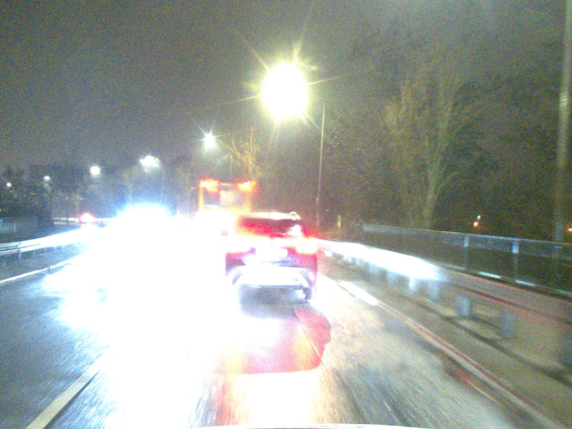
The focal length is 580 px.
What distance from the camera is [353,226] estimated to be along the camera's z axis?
31502 mm

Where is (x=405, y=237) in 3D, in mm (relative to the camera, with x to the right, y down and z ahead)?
(4078, 736, 19703)

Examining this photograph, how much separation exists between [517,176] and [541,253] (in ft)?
28.9

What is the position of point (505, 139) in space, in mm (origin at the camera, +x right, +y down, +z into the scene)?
(8674, -2801, 22723)

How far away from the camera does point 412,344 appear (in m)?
6.89

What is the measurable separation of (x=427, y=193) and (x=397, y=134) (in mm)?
2400

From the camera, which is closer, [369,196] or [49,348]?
[49,348]

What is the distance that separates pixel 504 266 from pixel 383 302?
450 centimetres

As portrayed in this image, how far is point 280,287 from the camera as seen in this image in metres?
9.55

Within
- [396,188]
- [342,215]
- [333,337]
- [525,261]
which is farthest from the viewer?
[342,215]

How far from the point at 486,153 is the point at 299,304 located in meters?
41.7

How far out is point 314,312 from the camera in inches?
362

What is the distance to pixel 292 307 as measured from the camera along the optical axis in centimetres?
948

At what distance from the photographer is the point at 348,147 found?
26051 millimetres

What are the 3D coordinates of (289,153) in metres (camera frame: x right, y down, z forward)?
(0.28, -5.43, 53.65)

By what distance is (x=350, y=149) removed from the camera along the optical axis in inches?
1024

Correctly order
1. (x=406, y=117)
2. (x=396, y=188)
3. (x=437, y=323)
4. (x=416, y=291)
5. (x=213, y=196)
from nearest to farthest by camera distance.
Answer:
1. (x=437, y=323)
2. (x=416, y=291)
3. (x=406, y=117)
4. (x=396, y=188)
5. (x=213, y=196)

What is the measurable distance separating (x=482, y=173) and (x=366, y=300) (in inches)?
1540

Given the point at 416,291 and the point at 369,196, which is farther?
the point at 369,196

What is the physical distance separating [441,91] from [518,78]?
4434mm

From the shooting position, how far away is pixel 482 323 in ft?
25.6

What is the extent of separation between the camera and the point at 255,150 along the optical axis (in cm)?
3910

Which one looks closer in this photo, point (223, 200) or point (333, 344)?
point (333, 344)
